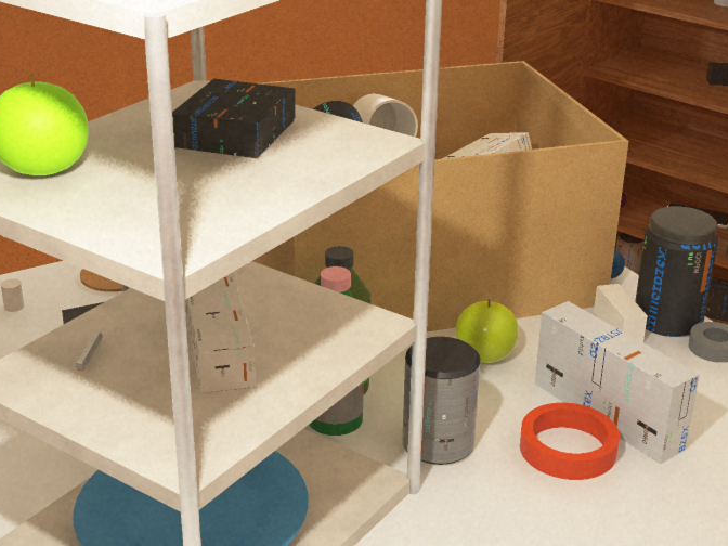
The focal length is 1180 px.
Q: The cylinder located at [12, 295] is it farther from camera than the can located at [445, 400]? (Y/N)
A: Y
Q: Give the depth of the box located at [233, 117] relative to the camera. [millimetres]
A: 926 millimeters, roughly.
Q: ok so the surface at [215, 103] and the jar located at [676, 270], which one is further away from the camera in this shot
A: The jar located at [676, 270] is farther.
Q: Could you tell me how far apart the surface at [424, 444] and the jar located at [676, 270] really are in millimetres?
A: My estimate is 394 millimeters.
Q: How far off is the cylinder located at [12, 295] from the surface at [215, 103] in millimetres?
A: About 578 millimeters, straight-line.
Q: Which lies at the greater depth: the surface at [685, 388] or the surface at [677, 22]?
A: It's the surface at [677, 22].
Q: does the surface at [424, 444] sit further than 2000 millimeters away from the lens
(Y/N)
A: N
